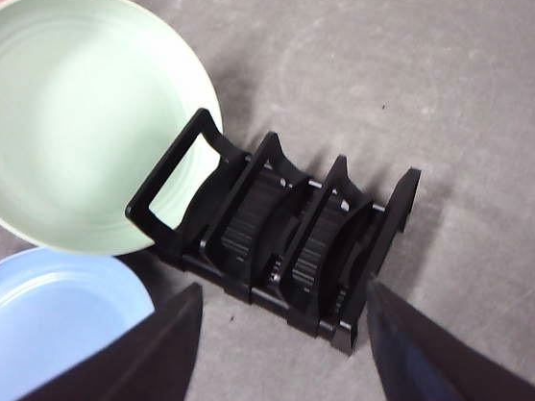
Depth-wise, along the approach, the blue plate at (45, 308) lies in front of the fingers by 19.1 cm.
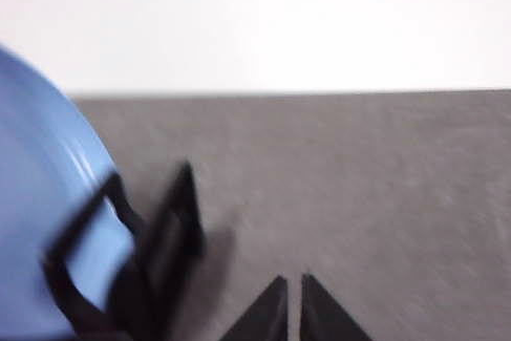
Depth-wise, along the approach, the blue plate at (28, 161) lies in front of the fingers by 21.5 cm.
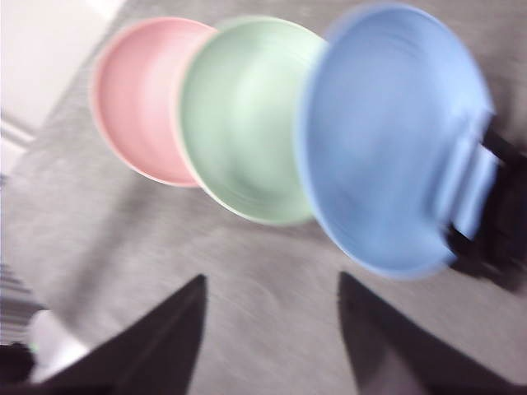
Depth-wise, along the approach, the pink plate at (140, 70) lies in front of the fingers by 36.5 cm.
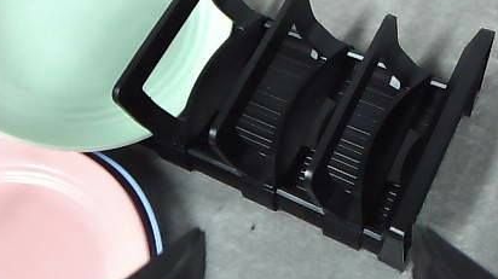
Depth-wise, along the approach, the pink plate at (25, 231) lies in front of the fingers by 19.5 cm.
